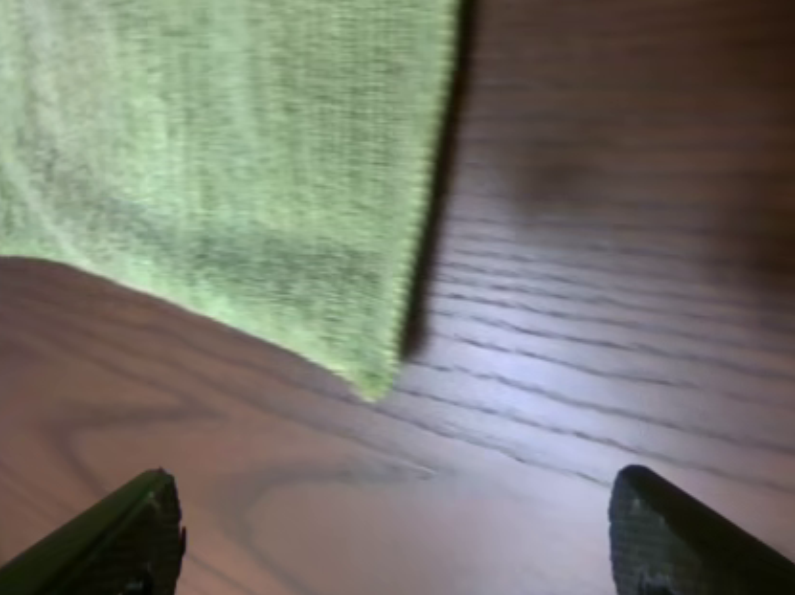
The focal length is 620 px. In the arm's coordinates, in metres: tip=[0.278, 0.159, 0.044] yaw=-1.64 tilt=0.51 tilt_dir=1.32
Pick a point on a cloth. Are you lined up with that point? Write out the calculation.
Cloth: at (148, 113)
Spot straight below the gripper: (509, 368)
Error right in the picture: about -0.108 m
Error up in the picture: about 0.053 m
Picture right, in the arm's axes = (cos(yaw), sin(yaw)) = (cos(-1.64), sin(-1.64)) = (-0.069, -0.998)
Picture up, in the arm's axes = (-sin(yaw), cos(yaw)) = (0.998, -0.069)
Move = error right * picture right + error up * picture up = -0.108 * (-0.069, -0.998) + 0.053 * (0.998, -0.069) = (0.060, 0.104) m
Goal = tip + move = (0.278, 0.159) + (0.060, 0.104) = (0.338, 0.263) m
Length of the move = sqrt(0.060^2 + 0.104^2) = 0.120 m
Lined up (within 0.02 m)? 0.120 >= 0.02, so no
